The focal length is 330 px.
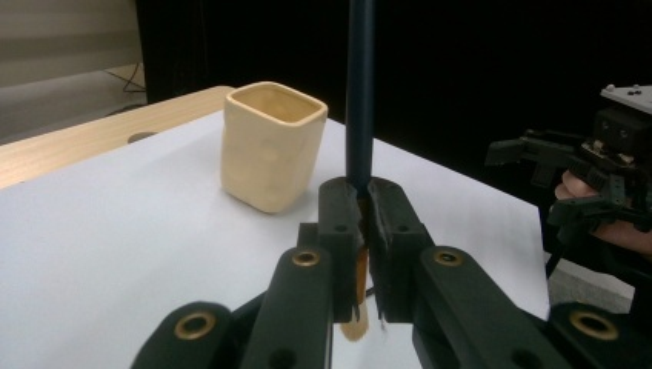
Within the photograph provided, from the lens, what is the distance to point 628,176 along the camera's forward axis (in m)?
0.286

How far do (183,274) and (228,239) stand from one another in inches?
2.10

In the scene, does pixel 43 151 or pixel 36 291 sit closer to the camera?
pixel 36 291

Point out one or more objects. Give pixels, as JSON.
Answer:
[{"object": "brush", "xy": [362, 93]}]

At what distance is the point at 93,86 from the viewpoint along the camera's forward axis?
5.745ft

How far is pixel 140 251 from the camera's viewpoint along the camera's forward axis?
280 millimetres

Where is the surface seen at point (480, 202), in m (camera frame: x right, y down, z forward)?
(0.225, 0.025, 0.485)

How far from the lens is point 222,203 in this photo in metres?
0.351

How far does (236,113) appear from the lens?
299 millimetres

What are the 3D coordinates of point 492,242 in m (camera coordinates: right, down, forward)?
(0.206, 0.071, 0.412)

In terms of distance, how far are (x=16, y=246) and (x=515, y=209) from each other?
571 millimetres

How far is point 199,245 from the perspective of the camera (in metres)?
0.301

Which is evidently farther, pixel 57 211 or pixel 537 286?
pixel 537 286

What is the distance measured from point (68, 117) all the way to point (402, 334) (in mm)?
1772

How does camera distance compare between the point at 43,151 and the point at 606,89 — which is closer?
the point at 606,89

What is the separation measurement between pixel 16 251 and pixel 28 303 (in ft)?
0.176

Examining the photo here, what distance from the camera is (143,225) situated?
30.4 cm

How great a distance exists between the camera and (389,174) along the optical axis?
0.485 meters
